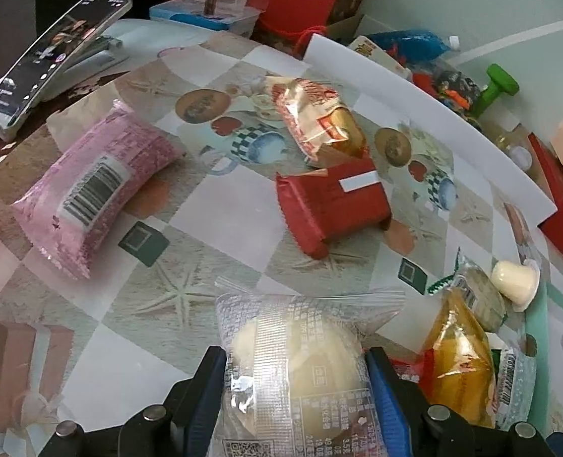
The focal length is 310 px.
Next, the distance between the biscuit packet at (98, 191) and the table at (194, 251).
61 millimeters

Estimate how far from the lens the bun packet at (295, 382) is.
89 millimeters

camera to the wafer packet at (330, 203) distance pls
172 millimeters

